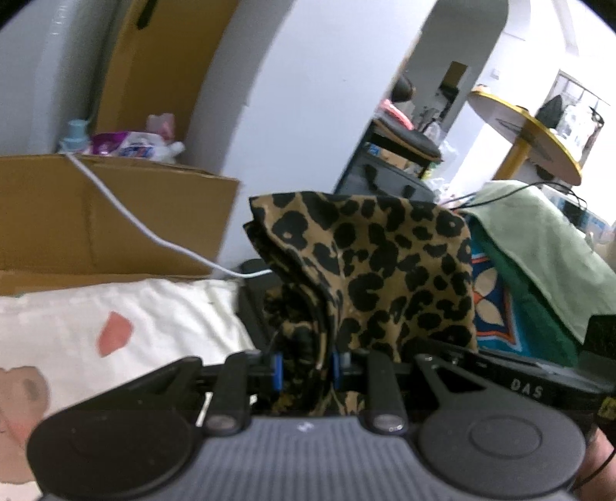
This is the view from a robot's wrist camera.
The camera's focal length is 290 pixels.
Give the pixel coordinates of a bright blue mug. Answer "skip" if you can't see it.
skip

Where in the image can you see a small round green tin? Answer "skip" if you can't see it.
skip

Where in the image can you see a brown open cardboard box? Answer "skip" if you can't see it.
115,215

